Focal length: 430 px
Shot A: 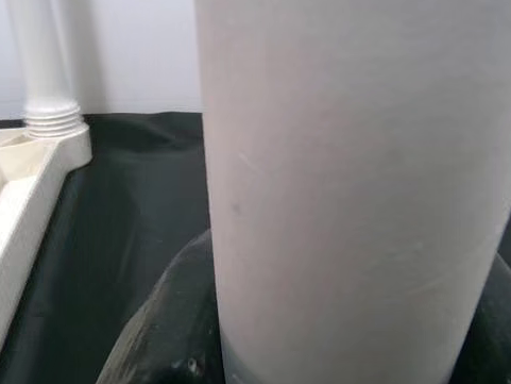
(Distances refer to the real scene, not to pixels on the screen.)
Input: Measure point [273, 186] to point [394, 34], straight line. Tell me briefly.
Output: The distance separating point [273, 186] and point [394, 34] is roughly 0.8 inches.
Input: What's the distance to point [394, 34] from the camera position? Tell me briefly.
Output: The camera is separated from point [394, 34] by 1.7 inches.
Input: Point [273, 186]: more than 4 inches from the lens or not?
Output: no
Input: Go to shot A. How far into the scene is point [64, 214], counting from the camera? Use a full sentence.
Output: The estimated depth of point [64, 214] from the camera is 12.6 inches.
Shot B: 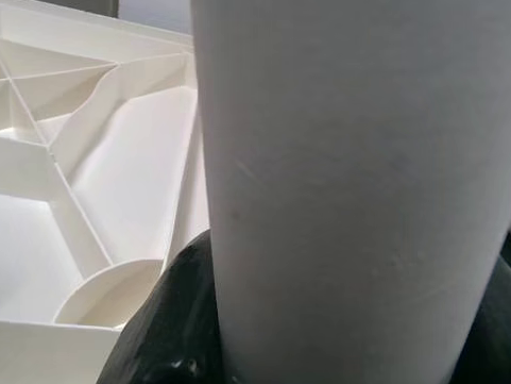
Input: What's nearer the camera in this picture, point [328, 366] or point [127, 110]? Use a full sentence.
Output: In the depth comparison of point [328, 366] and point [127, 110], the closer one is point [328, 366].
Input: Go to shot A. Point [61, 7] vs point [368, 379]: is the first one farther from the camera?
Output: yes
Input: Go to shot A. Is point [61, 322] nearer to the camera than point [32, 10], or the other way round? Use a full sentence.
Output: Between point [61, 322] and point [32, 10], the nearer to the camera turns out to be point [61, 322].
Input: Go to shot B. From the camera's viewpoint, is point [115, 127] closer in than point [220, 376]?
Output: no
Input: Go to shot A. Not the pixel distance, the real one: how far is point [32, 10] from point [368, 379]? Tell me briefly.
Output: The Euclidean distance from point [32, 10] to point [368, 379] measures 18.5 inches.
